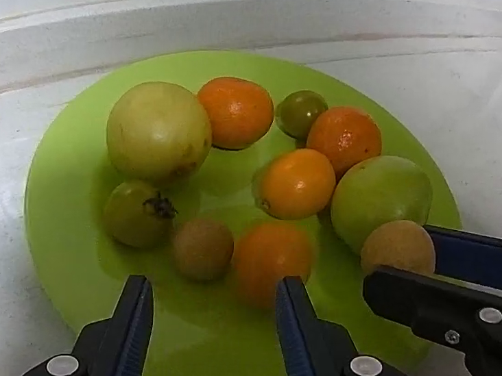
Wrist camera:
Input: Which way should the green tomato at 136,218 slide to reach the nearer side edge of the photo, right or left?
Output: left
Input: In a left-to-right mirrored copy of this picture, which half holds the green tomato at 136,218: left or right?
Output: right
